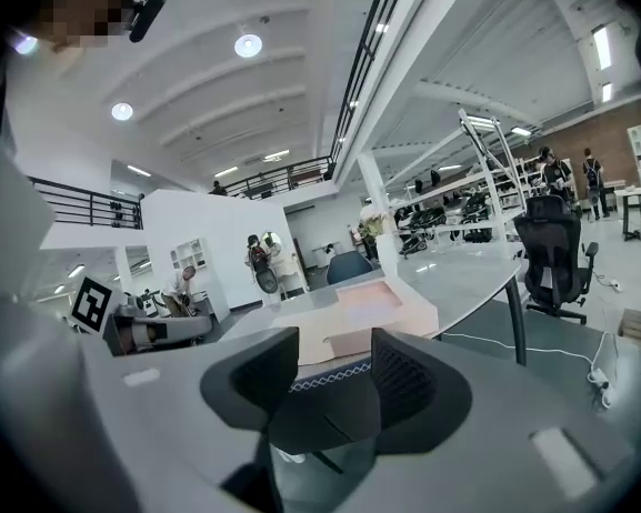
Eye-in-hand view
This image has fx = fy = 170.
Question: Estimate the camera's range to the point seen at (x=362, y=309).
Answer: 53 centimeters

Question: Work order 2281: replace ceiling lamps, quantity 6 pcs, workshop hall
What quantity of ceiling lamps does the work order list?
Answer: 6 pcs

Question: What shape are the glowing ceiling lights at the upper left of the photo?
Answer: They look round.

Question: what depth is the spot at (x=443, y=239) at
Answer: 272 centimeters

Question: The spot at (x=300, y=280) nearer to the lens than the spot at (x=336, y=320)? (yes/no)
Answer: no

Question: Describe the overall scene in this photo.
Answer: A wide-angle view shows a bright, white-walled workspace with a high ceiling and a railed upper level. A table with a pale pinkish, box-like item on it stands in the middle, with dark gripper fingers in front of it. Several people, chairs and racks of equipment are in the background.

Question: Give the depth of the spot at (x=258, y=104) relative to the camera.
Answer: 431 centimeters

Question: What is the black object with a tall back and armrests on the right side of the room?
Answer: It is an office chair.

